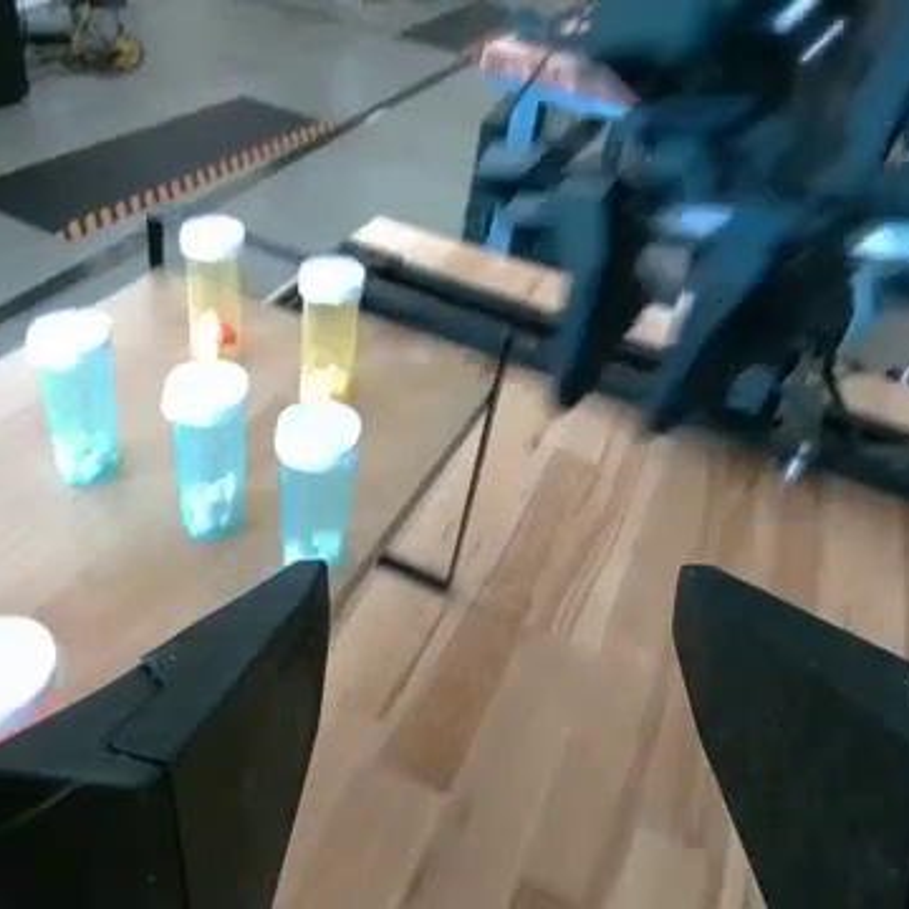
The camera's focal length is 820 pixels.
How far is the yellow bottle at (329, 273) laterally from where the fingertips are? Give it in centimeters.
Estimate: 5.8 centimeters to the left.
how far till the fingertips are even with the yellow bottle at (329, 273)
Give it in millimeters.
Still 246 millimeters.
